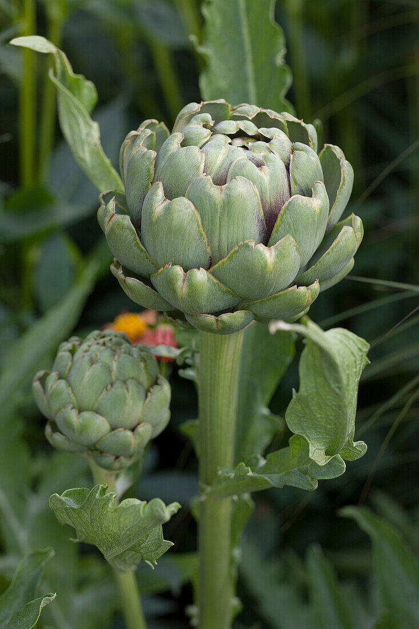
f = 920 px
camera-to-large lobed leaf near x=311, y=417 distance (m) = 0.364
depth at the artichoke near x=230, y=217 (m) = 0.340
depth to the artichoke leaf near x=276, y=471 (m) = 0.388
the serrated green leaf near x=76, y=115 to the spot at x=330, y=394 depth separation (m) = 0.074
